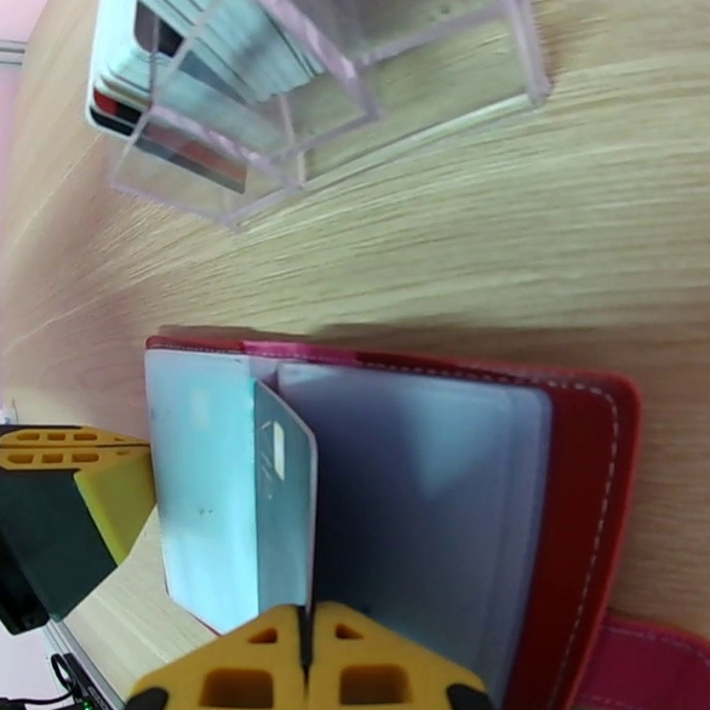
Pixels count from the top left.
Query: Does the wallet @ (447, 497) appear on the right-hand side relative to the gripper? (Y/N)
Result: Y.
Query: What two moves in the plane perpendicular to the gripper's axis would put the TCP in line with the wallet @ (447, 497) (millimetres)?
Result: 24 mm right, 26 mm up.
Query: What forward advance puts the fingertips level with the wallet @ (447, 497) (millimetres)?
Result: Approximately 8 mm.
